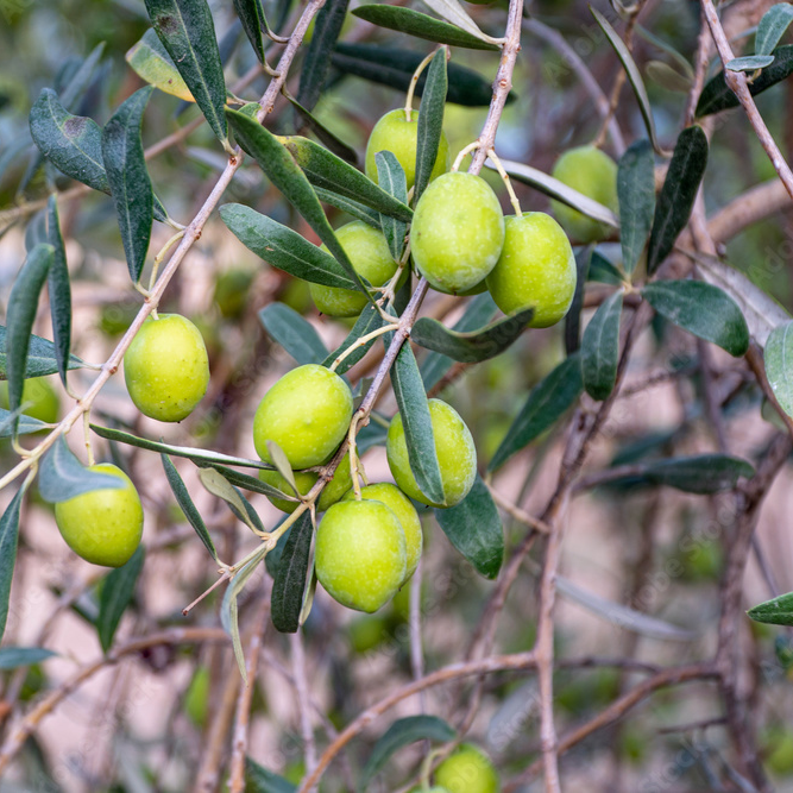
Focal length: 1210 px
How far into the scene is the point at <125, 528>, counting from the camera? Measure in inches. Approximately 9.4 inches
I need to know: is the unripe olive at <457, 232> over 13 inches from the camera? No
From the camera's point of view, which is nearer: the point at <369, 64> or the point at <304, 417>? The point at <304, 417>
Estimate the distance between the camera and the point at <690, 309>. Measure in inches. Approximately 11.2 inches
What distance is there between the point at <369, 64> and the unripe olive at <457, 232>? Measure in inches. Approximately 5.8 inches
